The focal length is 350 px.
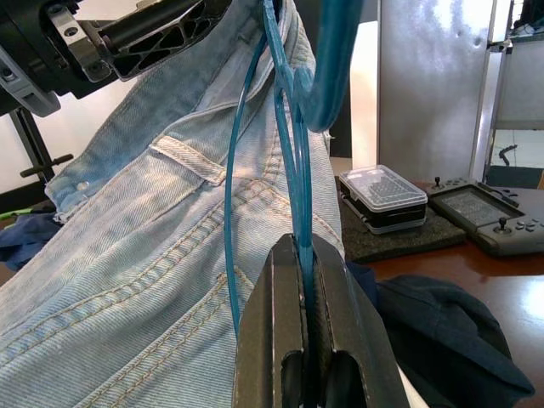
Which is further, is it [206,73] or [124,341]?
[206,73]

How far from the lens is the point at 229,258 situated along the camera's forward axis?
145 millimetres

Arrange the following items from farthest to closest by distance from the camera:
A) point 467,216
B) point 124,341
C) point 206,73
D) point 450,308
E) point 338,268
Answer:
1. point 467,216
2. point 450,308
3. point 206,73
4. point 124,341
5. point 338,268

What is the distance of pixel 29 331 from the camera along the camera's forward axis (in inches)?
4.80

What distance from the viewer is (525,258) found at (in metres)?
0.418

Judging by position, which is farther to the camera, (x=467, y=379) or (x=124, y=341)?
(x=467, y=379)

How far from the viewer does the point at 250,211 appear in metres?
0.160

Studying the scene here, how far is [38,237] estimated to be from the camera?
1.554 feet

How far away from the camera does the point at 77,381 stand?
0.121m

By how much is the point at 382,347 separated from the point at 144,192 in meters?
0.133

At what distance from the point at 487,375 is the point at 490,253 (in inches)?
9.80

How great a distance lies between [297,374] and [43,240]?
0.520 meters

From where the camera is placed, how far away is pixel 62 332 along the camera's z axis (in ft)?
0.396

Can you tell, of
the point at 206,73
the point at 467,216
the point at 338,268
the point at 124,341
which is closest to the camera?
the point at 338,268

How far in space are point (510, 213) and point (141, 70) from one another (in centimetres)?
50.9

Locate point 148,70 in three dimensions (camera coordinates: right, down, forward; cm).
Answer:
(-6.5, -6.9, 18.1)

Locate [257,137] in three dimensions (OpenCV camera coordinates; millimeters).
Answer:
(-7, -32, 176)

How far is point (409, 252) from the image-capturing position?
458 millimetres

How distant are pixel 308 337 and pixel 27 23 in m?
0.178

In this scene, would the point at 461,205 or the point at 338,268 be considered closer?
the point at 338,268

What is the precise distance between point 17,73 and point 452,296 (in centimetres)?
32.7

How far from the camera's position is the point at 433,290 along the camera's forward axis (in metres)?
0.286

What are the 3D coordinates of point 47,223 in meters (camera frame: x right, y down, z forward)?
(-0.321, 0.034, 0.492)
